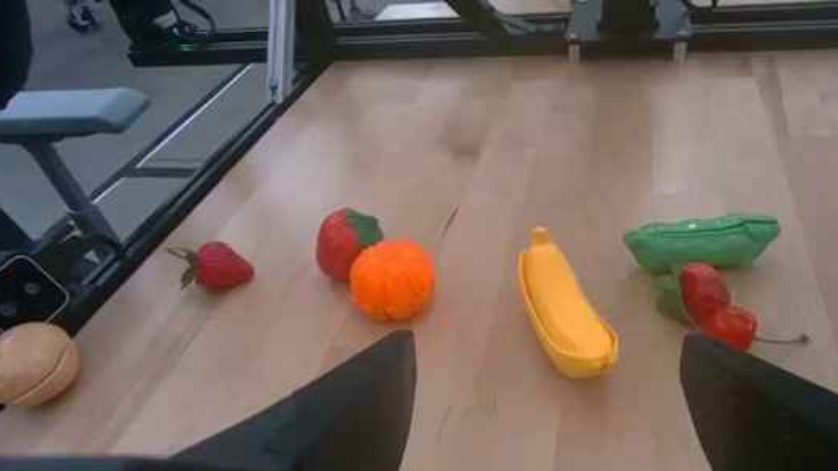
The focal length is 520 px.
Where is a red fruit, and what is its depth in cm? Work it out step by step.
Position in the image: (348, 232)
Edges: (320, 267), (365, 216)
Apparent span = sqrt((365 - 320)^2 + (267 - 216)^2) = 68 px
Real span ≈ 4.6 cm
Distance from the camera = focal length * real span / apparent span = 520 * 4.6 / 68 = 35.2 cm
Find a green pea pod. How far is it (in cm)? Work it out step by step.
Position in the image: (726, 240)
Edges: (630, 250), (777, 236)
Apparent span = sqrt((777 - 630)^2 + (250 - 236)^2) = 148 px
Real span ≈ 9.0 cm
Distance from the camera = focal length * real span / apparent span = 520 * 9.0 / 148 = 31.6 cm
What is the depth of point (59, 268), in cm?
35.2
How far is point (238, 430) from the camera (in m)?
0.063
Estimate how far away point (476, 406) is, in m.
0.276
